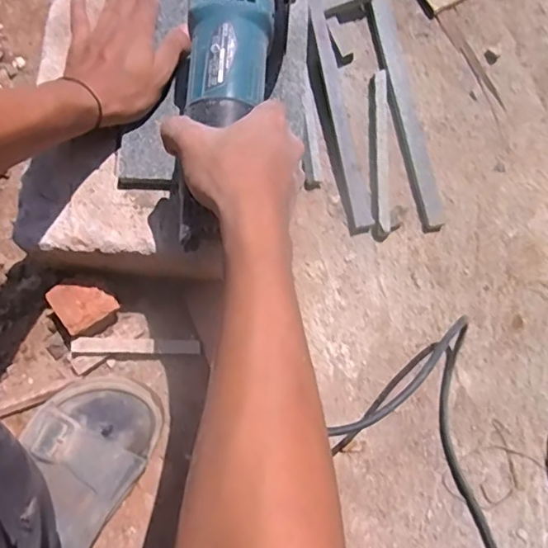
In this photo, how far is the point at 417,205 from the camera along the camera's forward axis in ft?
1.851

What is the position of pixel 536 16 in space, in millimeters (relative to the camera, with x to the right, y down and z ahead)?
(299, -293, 623)

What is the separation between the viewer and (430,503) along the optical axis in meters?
0.497

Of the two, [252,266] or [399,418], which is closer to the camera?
[252,266]

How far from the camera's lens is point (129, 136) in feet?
1.541

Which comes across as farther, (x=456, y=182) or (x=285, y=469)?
(x=456, y=182)

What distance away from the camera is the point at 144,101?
45.4 centimetres

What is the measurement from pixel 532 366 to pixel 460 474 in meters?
0.125

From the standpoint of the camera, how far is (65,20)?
50.6cm

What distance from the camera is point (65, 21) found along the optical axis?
507mm

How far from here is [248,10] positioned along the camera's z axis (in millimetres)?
401

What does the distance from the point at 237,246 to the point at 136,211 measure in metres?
0.188

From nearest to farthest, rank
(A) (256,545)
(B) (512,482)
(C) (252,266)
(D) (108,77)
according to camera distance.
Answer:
(A) (256,545) < (C) (252,266) < (D) (108,77) < (B) (512,482)

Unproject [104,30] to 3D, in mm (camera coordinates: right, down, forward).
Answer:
(-146, -209, 470)

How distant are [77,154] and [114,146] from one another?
3.2 cm

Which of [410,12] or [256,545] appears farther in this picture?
[410,12]

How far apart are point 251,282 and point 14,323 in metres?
0.356

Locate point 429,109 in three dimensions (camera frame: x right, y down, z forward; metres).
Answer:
(0.169, -0.179, 0.594)

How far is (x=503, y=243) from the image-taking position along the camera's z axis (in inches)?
21.98

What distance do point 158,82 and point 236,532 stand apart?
359 millimetres

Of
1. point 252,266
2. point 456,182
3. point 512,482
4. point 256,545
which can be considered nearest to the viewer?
point 256,545

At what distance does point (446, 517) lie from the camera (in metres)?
0.494

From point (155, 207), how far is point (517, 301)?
360 millimetres
